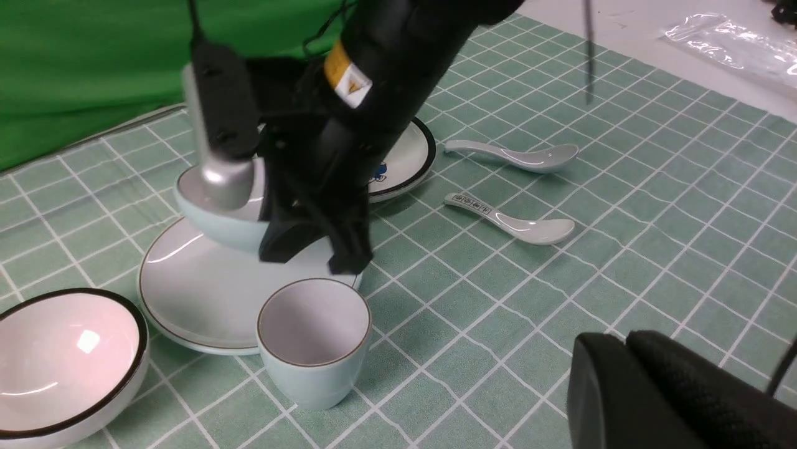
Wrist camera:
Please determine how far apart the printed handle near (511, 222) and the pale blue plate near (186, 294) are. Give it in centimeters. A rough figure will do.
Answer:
30 cm
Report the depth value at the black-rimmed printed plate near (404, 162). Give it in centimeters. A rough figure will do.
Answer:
About 60 cm.
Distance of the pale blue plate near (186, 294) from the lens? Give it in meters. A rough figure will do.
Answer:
Looks like 0.45 m.
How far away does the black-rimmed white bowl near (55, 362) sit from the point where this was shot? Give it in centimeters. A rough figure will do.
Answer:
Around 38 cm.
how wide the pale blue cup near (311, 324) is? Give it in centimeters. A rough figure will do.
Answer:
Looks like 7 cm.
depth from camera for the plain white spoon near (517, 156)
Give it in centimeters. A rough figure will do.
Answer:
Maybe 62 cm.
